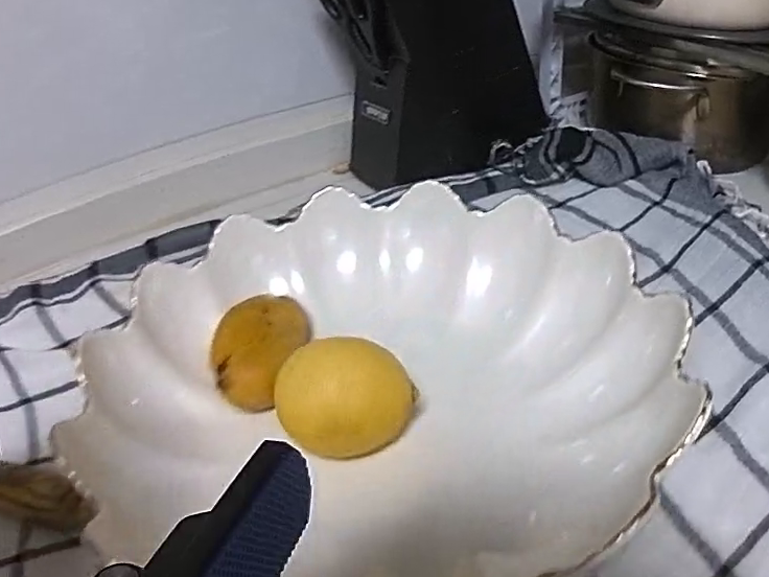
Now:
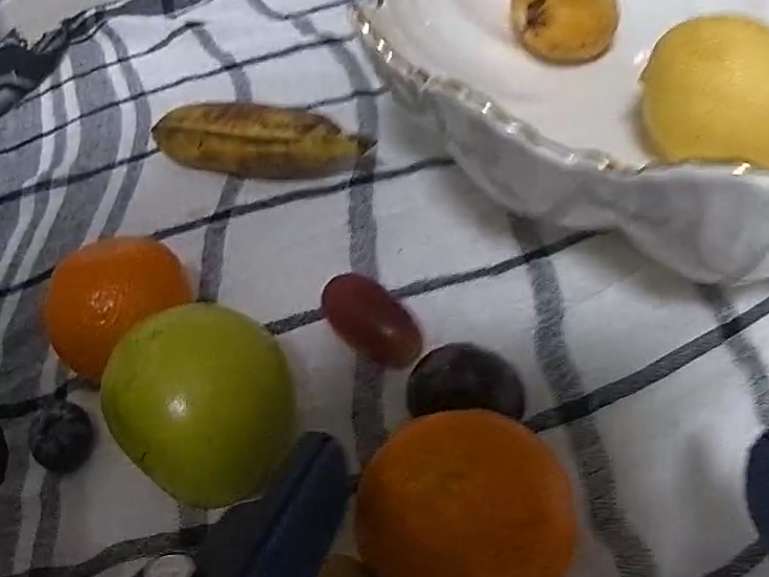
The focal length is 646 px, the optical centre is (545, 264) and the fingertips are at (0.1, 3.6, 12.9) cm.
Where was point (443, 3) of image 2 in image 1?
[153, 372]
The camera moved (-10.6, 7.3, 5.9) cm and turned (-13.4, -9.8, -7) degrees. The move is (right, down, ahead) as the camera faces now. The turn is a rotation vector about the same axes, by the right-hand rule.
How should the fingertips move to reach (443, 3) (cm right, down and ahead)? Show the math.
Match in image 1: (153, 372)
Lens distortion: too large to triangulate
Depth ≈ 25.4 cm
Right of the camera ≈ -4.3 cm
Down from the camera ≈ -11.0 cm
From the fingertips = (right, down, depth) - fingertips = (-4.3, -11.0, 25.4) - (0.1, 3.6, 12.9) = (-4.4, -14.6, 12.5) cm
Between the fingers? no
